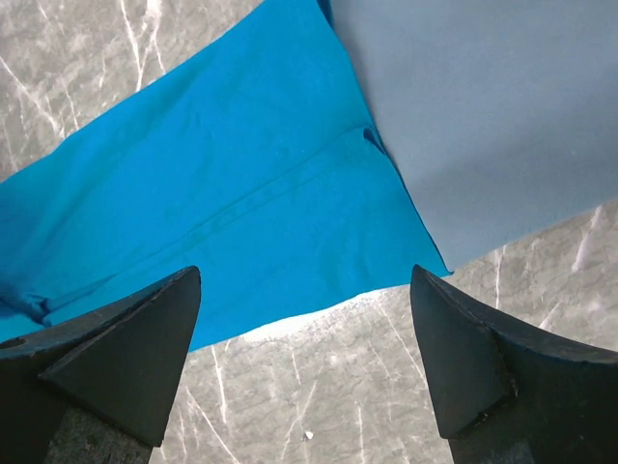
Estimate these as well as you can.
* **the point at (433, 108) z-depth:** 0.206 m
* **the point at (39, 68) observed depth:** 0.319 m
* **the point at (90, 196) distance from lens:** 0.328 m
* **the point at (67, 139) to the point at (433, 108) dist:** 0.294 m
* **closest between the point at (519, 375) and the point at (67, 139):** The point at (519, 375)
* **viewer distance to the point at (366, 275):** 0.273 m
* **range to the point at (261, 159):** 0.275 m
